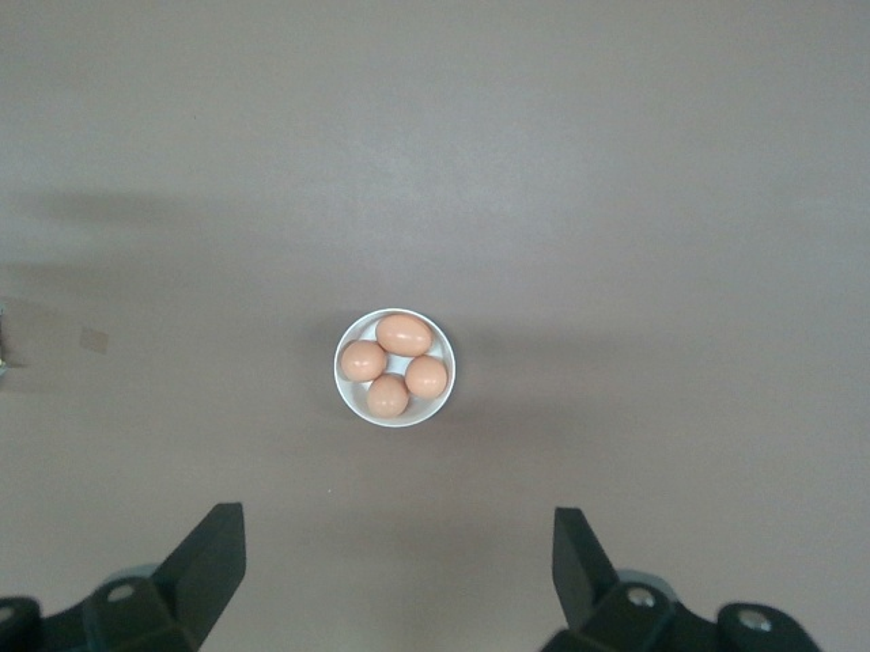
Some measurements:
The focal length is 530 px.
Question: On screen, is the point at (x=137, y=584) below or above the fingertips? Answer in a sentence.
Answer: The point at (x=137, y=584) appears below the fingertips in the frame.

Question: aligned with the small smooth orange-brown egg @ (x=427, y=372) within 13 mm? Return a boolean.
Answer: False

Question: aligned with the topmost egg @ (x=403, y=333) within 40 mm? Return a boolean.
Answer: True

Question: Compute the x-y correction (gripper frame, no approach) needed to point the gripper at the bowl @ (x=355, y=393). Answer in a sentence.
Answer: It's 70 mm left and 49 mm down in the gripper's frame.

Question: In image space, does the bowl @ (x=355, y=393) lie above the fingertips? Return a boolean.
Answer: True.

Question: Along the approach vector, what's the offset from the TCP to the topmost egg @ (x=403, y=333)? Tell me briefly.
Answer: Roughly 354 mm.

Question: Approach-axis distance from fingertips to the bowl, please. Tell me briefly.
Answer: Estimated 367 mm.

